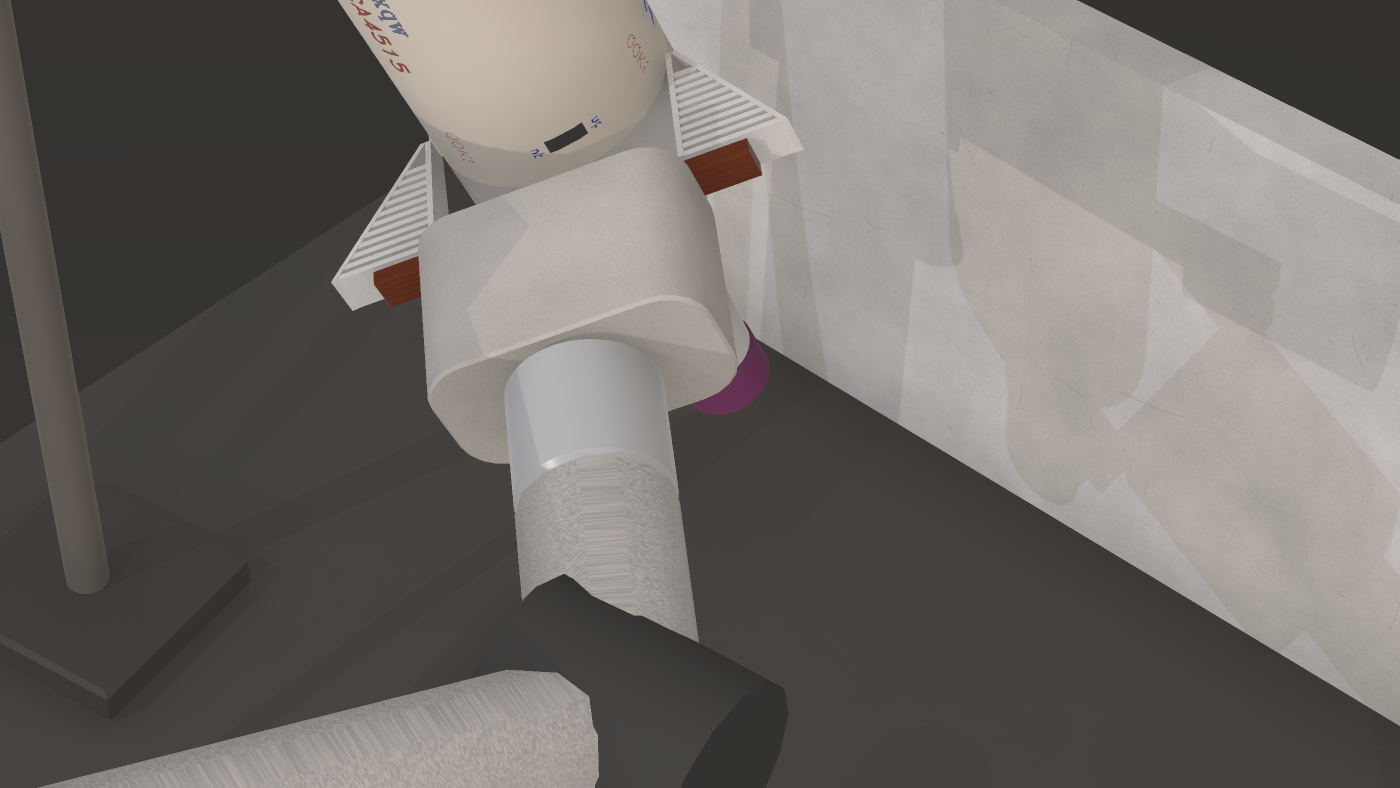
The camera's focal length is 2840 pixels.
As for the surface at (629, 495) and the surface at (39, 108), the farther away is the surface at (39, 108).
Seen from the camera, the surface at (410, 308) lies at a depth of 46 inches.
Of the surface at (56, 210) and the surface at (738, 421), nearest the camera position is the surface at (738, 421).
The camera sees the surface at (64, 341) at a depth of 38 inches.
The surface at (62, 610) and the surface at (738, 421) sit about 11 inches from each other.
